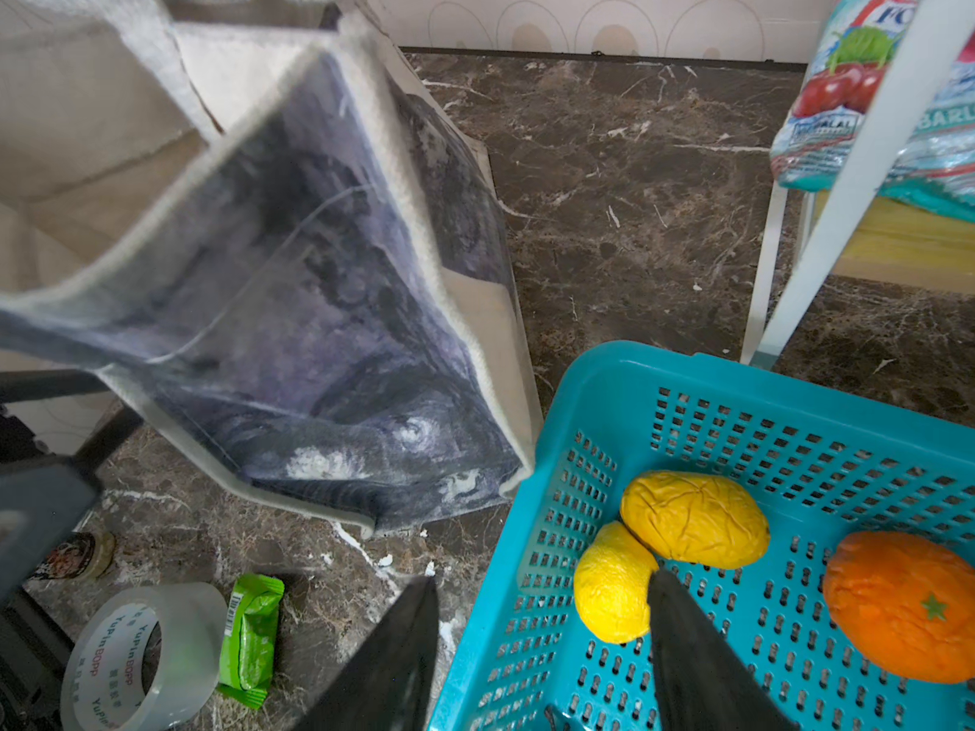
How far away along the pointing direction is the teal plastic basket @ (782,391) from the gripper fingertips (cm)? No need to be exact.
11
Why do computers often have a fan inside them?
A fan moves air over the hot parts to keep the computer from overheating.
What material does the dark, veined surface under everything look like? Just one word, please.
Marble
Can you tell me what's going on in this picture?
A gripper reaches over a perforated teal basket holding yellow and orange fruit-like objects, with an open dark-sided bag, a roll of tape and a small green packet nearby.
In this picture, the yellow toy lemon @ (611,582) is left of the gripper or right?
right
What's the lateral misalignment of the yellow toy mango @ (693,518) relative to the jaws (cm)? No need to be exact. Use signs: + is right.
9
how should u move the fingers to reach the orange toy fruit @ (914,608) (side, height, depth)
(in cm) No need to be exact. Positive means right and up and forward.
18, -10, 6
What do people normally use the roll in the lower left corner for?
It is tape, normally used for sealing boxes and sticking things together.
